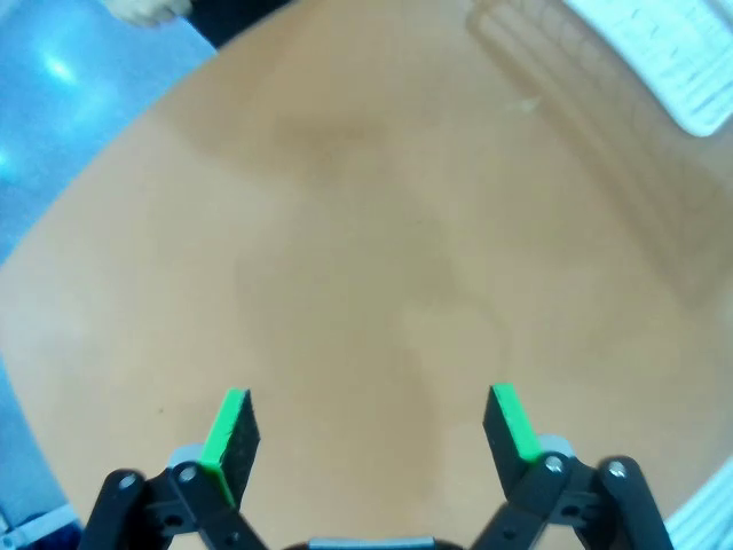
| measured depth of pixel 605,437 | 27.4 centimetres |
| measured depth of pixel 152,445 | 31.3 centimetres |
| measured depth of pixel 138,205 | 33.5 centimetres |
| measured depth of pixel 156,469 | 31.1 centimetres |
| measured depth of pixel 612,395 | 27.7 centimetres |
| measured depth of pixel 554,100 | 30.0 centimetres |
